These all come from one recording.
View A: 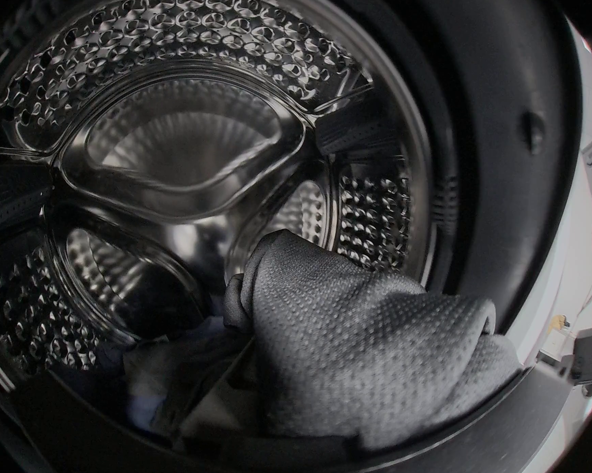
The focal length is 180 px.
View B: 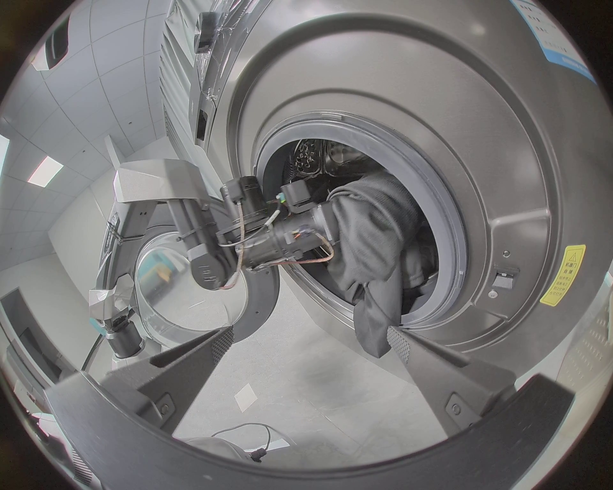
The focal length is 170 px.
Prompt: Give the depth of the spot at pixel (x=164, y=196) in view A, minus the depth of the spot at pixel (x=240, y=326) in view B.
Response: -24.4 centimeters.

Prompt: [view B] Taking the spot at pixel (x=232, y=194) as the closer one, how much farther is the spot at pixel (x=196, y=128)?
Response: 7.4 centimeters.

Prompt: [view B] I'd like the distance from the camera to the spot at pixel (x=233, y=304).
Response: 40.1 centimeters.

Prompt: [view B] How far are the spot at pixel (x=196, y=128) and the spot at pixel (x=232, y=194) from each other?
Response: 23.9 centimeters.

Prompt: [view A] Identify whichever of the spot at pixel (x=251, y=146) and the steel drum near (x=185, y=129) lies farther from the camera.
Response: The spot at pixel (x=251, y=146).

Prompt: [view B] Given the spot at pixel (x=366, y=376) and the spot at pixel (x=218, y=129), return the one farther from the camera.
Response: The spot at pixel (x=366, y=376).

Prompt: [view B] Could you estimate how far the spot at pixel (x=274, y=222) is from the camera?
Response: 20.9 centimeters.

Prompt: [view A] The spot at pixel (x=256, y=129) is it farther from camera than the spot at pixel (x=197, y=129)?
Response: Yep.

